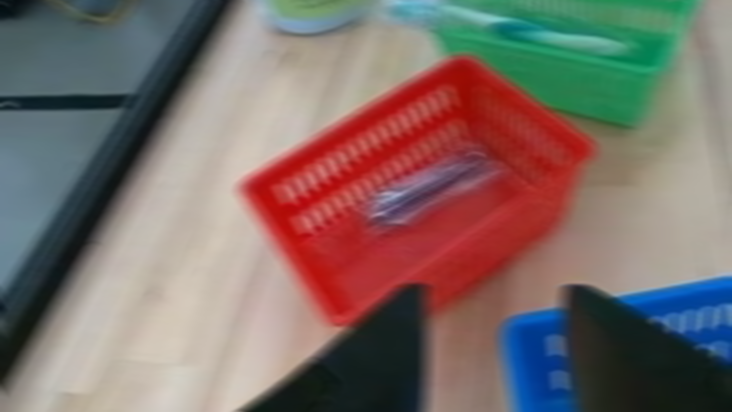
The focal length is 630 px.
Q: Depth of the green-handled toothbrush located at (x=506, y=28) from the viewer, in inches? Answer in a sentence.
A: The range from the camera to the green-handled toothbrush located at (x=506, y=28) is 15.3 in.
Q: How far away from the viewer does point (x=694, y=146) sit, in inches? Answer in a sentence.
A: Point (x=694, y=146) appears at a camera distance of 13.7 in.
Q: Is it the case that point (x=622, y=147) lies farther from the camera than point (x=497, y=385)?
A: Yes
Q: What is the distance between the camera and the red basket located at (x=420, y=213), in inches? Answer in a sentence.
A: The photo places the red basket located at (x=420, y=213) at a depth of 14.3 in.
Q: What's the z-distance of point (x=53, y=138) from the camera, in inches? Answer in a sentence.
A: From the viewpoint of this photo, point (x=53, y=138) is 81.9 in away.
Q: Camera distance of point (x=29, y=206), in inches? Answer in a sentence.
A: From the viewpoint of this photo, point (x=29, y=206) is 74.4 in away.
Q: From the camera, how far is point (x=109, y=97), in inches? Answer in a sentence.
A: The depth at point (x=109, y=97) is 84.9 in.
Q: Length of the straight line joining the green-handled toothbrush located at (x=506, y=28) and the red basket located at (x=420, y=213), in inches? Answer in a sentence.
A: The direct distance between the green-handled toothbrush located at (x=506, y=28) and the red basket located at (x=420, y=213) works out to 5.2 in.
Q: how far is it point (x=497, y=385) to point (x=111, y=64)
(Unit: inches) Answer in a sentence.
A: Point (x=111, y=64) lies at a distance from point (x=497, y=385) of about 90.0 in.
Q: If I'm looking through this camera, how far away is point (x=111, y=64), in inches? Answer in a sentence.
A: Point (x=111, y=64) sits 90.2 in from the camera.
